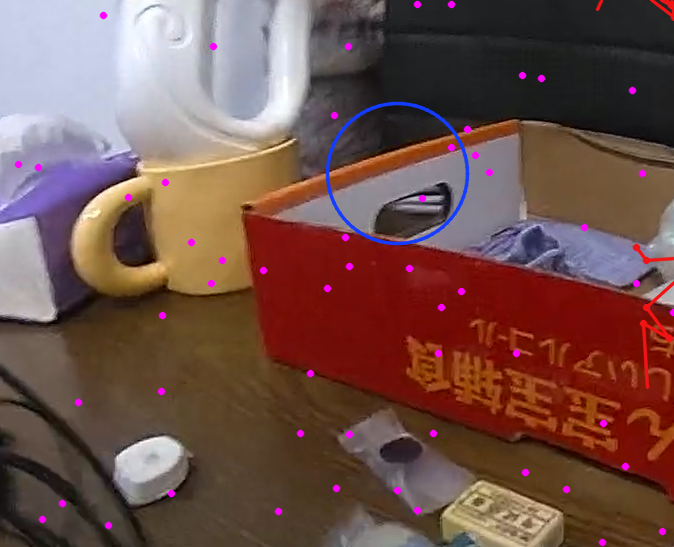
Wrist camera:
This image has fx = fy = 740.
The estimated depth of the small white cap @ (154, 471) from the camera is 25.1 centimetres.
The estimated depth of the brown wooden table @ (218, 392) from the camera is 31.5 centimetres.
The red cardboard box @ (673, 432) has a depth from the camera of 20.2 centimetres.
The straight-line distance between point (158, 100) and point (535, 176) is 23.6 centimetres.
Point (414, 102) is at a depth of 54.4 centimetres.
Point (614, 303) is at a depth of 20.2 centimetres.
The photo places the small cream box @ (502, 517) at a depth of 20.1 centimetres.
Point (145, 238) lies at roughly 43.3 centimetres from the camera.
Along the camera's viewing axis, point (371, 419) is 26.0 centimetres out.
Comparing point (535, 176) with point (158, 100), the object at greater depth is point (535, 176).
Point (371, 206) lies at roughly 36.9 centimetres from the camera.
